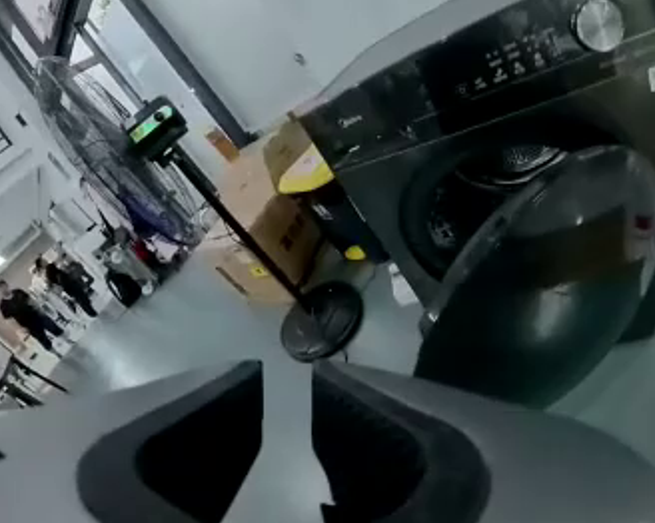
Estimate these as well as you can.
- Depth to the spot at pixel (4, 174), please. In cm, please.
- ~272.9 cm
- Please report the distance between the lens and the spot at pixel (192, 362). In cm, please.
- ~171.3 cm
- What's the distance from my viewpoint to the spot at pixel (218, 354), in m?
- ~1.635 m
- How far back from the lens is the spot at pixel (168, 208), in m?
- ~2.884 m
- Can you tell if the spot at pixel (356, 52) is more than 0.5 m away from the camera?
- Yes
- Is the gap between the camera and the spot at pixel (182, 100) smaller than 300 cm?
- Yes
